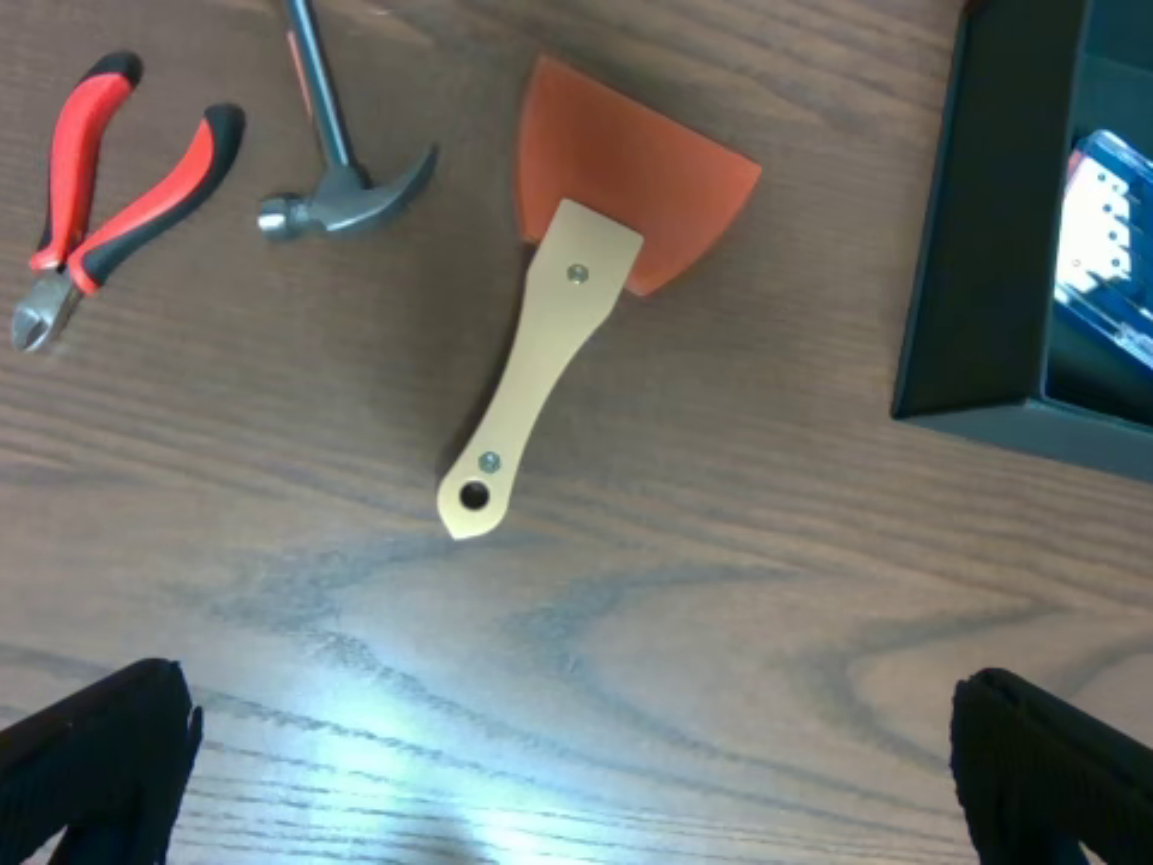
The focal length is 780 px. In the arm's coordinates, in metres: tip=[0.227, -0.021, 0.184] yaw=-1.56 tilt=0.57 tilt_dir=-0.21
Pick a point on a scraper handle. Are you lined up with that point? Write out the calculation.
Scraper handle: pixel (582, 265)
Where the gripper would land: (497, 577)
Offset right in the image ≈ 0.028 m
Offset up in the image ≈ 0.113 m
Image right, in the arm's axes = (cos(yaw), sin(yaw)) = (cos(-1.56), sin(-1.56)) = (0.011, -1.000)
Image up, in the arm's axes = (-sin(yaw), cos(yaw)) = (1.000, 0.011)
Move = offset right · image right + offset up · image up = 0.028 · (0.011, -1.000) + 0.113 · (1.000, 0.011) = (0.113, -0.027) m
Target = tip + move = (0.227, -0.021) + (0.113, -0.027) = (0.340, -0.048) m
Distance to move = √(0.113² + (-0.027)²) = 0.116 m
Lined up (within 0.02 m)? 0.116 ≥ 0.02, so no
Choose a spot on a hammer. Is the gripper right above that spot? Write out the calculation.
Hammer: pixel (347, 205)
Where the gripper would land: (497, 577)
Offset right in the image ≈ -0.057 m
Offset up in the image ≈ 0.133 m
Image right, in the arm's axes = (cos(yaw), sin(yaw)) = (cos(-1.56), sin(-1.56)) = (0.011, -1.000)
Image up, in the arm's axes = (-sin(yaw), cos(yaw)) = (1.000, 0.011)
Move = offset right · image right + offset up · image up = -0.057 · (0.011, -1.000) + 0.133 · (1.000, 0.011) = (0.132, 0.058) m
Target = tip + move = (0.227, -0.021) + (0.132, 0.058) = (0.359, 0.037) m
Distance to move = √(0.132² + 0.058²) = 0.144 m
Lined up (within 0.02 m)? 0.144 ≥ 0.02, so no
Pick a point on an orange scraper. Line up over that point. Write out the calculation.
Orange scraper: pixel (630, 188)
Where the gripper would land: (497, 577)
Offset right in the image ≈ 0.048 m
Offset up in the image ≈ 0.146 m
Image right, in the arm's axes = (cos(yaw), sin(yaw)) = (cos(-1.56), sin(-1.56)) = (0.011, -1.000)
Image up, in the arm's axes = (-sin(yaw), cos(yaw)) = (1.000, 0.011)
Move = offset right · image right + offset up · image up = 0.048 · (0.011, -1.000) + 0.146 · (1.000, 0.011) = (0.147, -0.046) m
Target = tip + move = (0.227, -0.021) + (0.147, -0.046) = (0.374, -0.067) m
Distance to move = √(0.147² + (-0.046)²) = 0.154 m
Already lined up (within 0.02 m)? 0.154 ≥ 0.02, so no
